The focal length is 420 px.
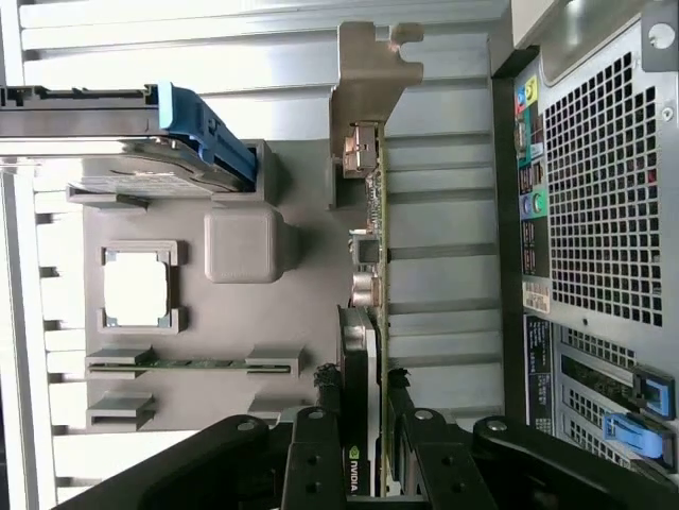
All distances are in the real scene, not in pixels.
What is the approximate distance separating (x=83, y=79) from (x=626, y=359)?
382 mm

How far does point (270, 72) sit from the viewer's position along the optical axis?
0.30 metres

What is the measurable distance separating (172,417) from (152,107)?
23.5 cm

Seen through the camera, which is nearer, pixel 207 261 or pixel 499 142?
pixel 207 261

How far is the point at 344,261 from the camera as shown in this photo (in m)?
0.30

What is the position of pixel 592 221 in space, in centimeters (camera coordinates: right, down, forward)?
(12.3, -1.9, 20.1)

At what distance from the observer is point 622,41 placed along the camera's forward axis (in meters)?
0.17

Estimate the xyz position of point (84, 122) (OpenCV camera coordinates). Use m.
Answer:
(-0.091, -0.049, 0.148)

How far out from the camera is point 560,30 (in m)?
0.22

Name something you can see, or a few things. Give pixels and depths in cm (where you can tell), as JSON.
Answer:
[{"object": "grey holder", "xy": [244, 245], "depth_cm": 15.8}, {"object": "gpu", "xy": [366, 267]}]

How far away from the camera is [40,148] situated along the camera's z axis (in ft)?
0.50

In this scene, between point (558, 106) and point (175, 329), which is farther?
point (175, 329)

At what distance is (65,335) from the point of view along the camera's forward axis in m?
0.31

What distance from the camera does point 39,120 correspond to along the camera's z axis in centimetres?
14.8

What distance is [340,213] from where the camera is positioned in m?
0.30

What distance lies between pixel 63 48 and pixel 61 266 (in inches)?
6.32

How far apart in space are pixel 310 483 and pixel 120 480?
36mm

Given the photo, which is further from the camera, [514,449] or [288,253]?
[288,253]
